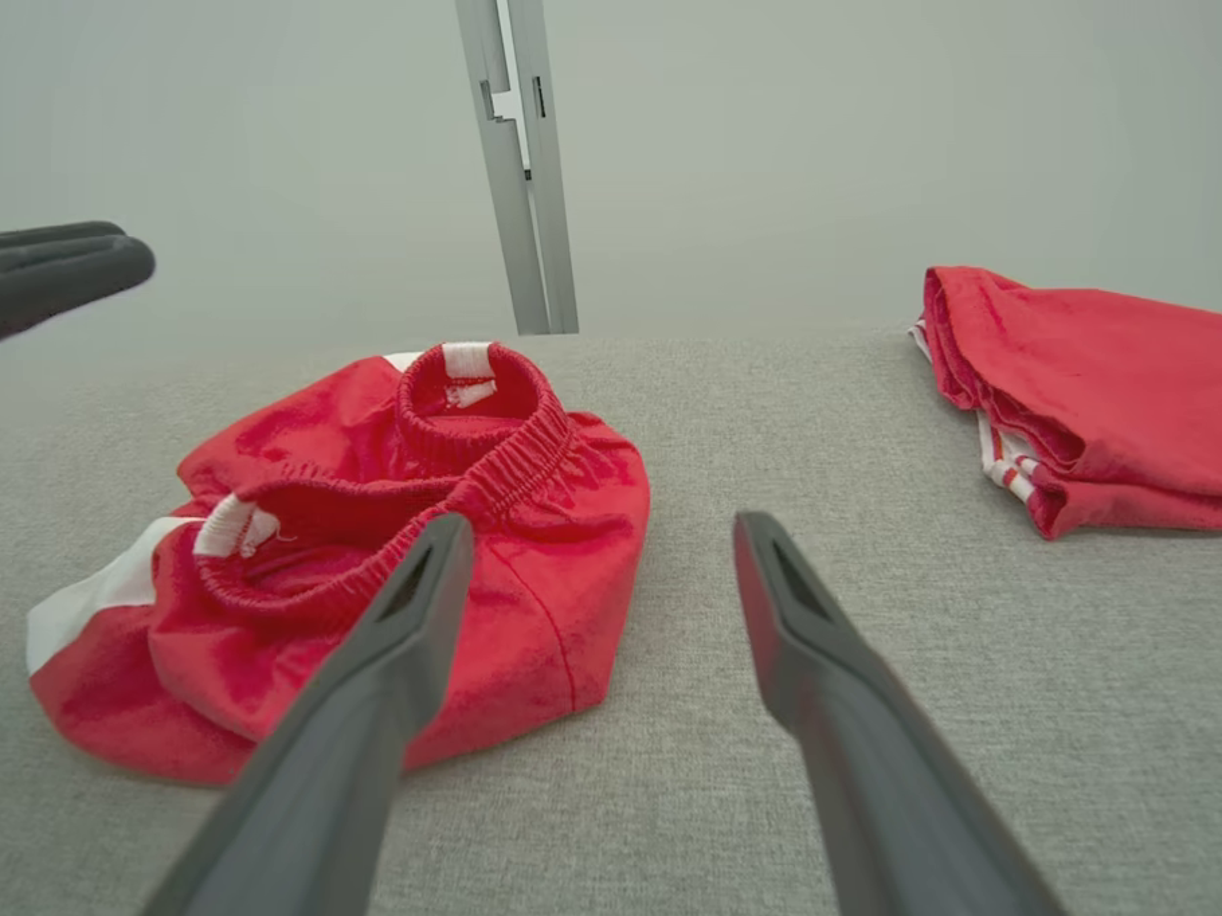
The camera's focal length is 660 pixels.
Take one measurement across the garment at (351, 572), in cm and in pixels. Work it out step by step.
Physical size ~ 21.1 cm
Edges: (28, 660), (649, 493)
Apparent size = sqrt((649 - 28)**2 + (660 - 493)**2) = 643 px
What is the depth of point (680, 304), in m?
0.743
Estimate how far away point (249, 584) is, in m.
0.211
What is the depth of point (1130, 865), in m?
0.155
